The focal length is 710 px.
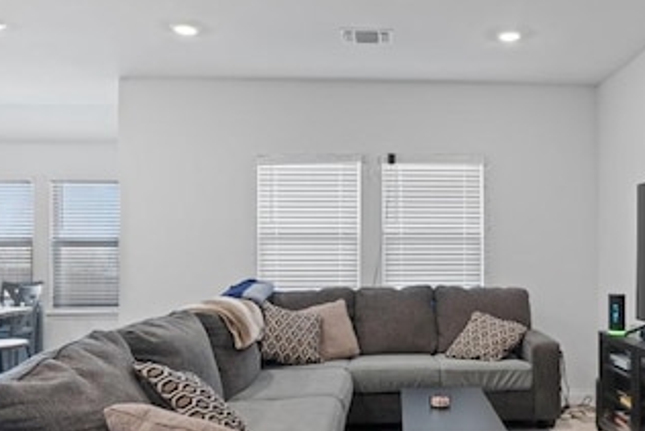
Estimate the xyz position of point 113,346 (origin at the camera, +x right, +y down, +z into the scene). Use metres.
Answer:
(-0.69, 0.44, 2.51)

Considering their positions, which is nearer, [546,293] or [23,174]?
[546,293]

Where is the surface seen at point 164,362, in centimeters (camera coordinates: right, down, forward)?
(-60, 58, 287)

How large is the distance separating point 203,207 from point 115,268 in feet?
7.04

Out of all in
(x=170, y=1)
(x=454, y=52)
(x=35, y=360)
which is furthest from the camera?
(x=454, y=52)

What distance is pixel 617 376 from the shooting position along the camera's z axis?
413 centimetres

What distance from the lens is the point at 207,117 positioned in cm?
583

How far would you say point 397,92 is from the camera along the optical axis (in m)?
5.76

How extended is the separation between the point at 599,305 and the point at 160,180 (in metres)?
3.64

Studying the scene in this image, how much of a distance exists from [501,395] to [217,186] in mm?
2736

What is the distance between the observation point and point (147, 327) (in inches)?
119

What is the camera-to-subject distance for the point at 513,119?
5670mm

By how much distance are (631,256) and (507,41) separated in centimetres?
171

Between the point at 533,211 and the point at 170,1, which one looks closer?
the point at 170,1

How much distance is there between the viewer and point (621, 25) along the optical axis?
4151mm

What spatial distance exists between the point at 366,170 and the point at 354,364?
1.69 meters

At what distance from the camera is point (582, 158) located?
5.60m

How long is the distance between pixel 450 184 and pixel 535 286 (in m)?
1.09

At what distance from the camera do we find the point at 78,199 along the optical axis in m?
7.64

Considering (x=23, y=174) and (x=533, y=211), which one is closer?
(x=533, y=211)

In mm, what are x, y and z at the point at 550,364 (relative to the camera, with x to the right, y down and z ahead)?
(1550, 1014, 4620)

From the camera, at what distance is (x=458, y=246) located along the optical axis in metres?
5.71

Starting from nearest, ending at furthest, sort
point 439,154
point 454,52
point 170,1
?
point 170,1 → point 454,52 → point 439,154
